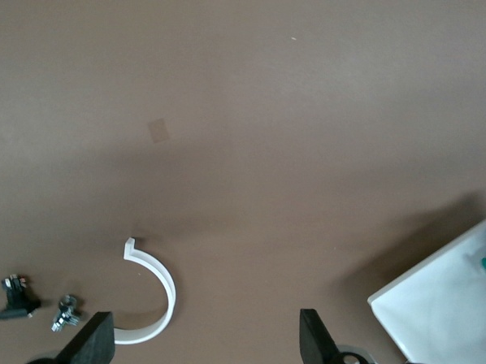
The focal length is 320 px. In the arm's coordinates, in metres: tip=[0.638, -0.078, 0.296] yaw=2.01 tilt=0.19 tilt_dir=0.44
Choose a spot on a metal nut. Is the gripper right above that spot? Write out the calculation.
Metal nut: pixel (65, 313)
Where the gripper would land: (220, 183)
Offset right in the picture ≈ -0.252 m
Offset up in the picture ≈ -0.201 m
Picture right, in the arm's axes = (cos(yaw), sin(yaw)) = (cos(2.01), sin(2.01)) = (-0.425, 0.905)
Picture up, in the arm's axes = (-sin(yaw), cos(yaw)) = (-0.905, -0.425)
Move = offset right × picture right + offset up × picture up = -0.252 × (-0.425, 0.905) + (-0.201) × (-0.905, -0.425) = (0.289, -0.143) m
New position = tip + move = (0.638, -0.078) + (0.289, -0.143) = (0.927, -0.221) m
Distance to move = √(0.289² + (-0.143)²) = 0.322 m
Lined up (within 0.02 m)? 0.322 ≥ 0.02, so no
